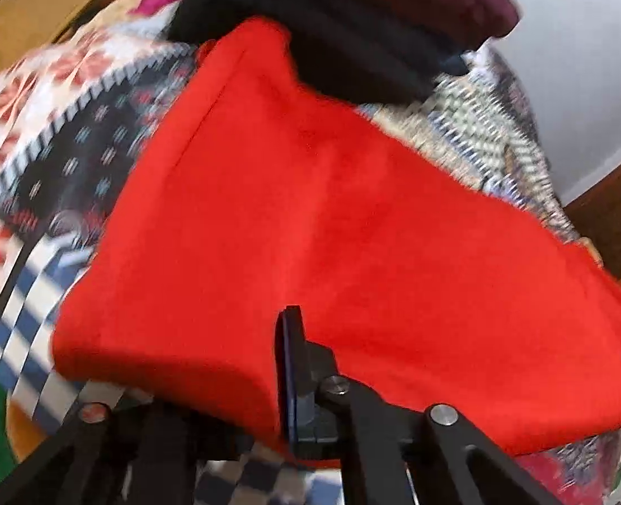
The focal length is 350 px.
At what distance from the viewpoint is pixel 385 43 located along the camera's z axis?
0.807ft

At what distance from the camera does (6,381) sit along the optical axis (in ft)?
0.323

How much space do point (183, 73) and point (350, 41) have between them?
13.9 cm

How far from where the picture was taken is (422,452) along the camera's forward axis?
0.071 meters

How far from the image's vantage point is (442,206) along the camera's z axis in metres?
0.232

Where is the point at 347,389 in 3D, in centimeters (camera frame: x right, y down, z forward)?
(1.0, 3.4, 8.2)

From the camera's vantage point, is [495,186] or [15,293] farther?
[495,186]

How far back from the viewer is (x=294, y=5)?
0.217 m

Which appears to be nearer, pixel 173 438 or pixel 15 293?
pixel 173 438

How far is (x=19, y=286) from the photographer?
111 mm

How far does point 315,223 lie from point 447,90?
322 millimetres

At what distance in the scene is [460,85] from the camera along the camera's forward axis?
0.398m

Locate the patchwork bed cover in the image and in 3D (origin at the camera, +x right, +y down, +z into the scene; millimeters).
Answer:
(59, 140), at (-129, -58, 137)

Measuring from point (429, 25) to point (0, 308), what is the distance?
0.343 m

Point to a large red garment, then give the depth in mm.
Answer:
(327,235), 175 mm

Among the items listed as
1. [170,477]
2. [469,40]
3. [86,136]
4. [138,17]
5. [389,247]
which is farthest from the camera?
[138,17]

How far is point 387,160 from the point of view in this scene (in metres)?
0.235

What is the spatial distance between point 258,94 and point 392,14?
14.9cm

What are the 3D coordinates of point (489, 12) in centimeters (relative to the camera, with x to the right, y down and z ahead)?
(16.2, -19.8, 21.2)
